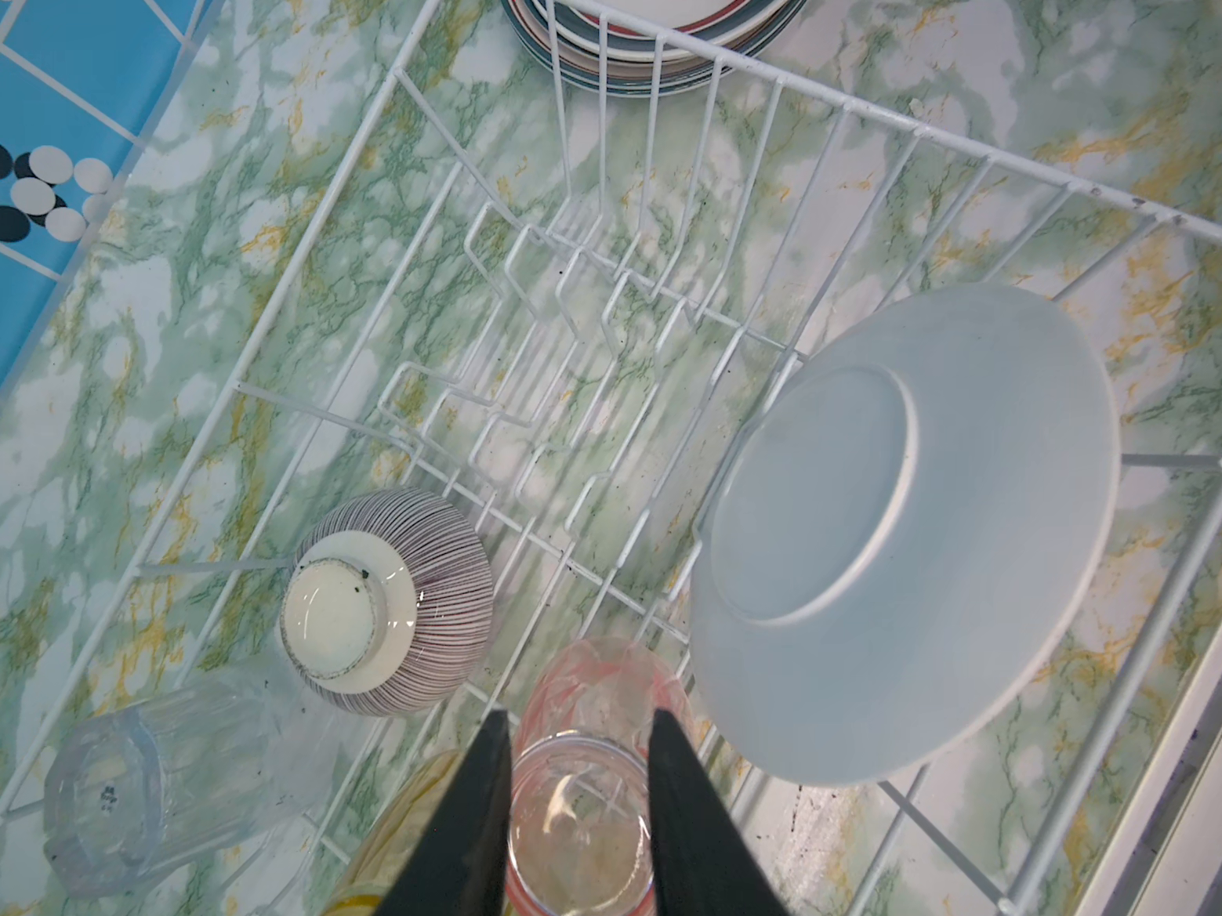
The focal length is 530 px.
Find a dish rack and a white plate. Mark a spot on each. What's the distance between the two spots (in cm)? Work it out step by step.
Dish rack: at (618, 363), depth ≈ 31.3 cm
White plate: at (911, 517), depth ≈ 14.7 cm
Offset in the image plane ≈ 9.2 cm
Depth offset = 31.3 − 14.7 = 16.6 cm
Total distance = √(offset in the image plane² + depth offset²) = √(9.2² + 16.6²) = 19.0 cm
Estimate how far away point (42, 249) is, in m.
0.409
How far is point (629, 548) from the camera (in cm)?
29.8
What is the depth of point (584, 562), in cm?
30.2
